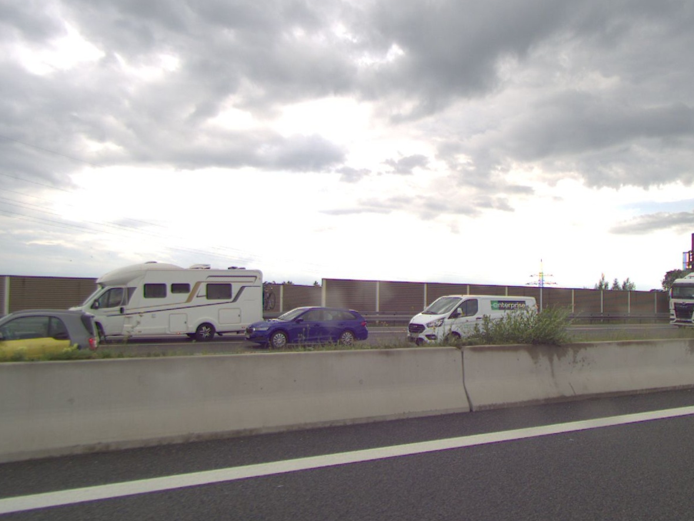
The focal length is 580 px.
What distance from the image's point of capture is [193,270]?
2320 centimetres

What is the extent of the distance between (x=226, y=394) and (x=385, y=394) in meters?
1.88

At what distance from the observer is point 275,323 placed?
829 inches

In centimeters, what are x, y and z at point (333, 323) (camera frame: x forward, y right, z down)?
(2171, -47, 227)

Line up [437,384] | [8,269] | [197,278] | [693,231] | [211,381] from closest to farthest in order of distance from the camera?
[211,381]
[437,384]
[197,278]
[8,269]
[693,231]

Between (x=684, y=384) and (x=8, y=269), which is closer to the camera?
(x=684, y=384)

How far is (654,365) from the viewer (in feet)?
30.1

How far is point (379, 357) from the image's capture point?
6.95 m

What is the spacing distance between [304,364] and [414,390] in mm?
1485

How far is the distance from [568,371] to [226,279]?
17.6m

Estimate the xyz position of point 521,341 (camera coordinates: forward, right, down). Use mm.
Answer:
(8004, 2478, 1103)

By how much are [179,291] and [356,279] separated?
54.6ft

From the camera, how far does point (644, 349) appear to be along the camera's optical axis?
917 centimetres

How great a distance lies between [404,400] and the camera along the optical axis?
6.93 meters

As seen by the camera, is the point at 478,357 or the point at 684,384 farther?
the point at 684,384

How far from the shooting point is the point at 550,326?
8171 millimetres

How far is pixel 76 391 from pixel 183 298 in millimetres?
17876

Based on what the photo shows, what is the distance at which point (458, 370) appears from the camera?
7.44 metres

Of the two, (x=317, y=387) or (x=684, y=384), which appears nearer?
(x=317, y=387)

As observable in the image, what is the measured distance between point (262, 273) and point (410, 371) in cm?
1787

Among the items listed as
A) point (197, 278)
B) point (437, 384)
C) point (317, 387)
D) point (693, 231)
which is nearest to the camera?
point (317, 387)

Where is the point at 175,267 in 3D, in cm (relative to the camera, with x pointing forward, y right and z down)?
(2293, -654, 29)

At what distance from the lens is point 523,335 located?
815 centimetres
